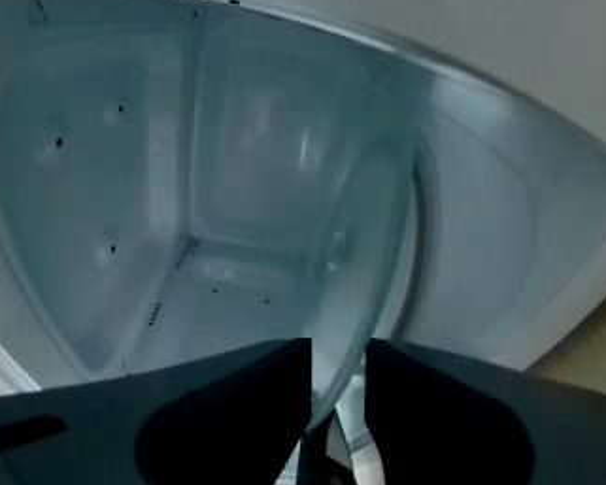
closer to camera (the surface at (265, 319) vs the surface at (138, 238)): surface at (138, 238)
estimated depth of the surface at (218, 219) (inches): 14.3
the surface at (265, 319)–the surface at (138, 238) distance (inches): 6.5
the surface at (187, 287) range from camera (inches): 13.3
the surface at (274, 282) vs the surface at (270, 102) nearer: surface at (270, 102)
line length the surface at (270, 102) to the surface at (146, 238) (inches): 7.4
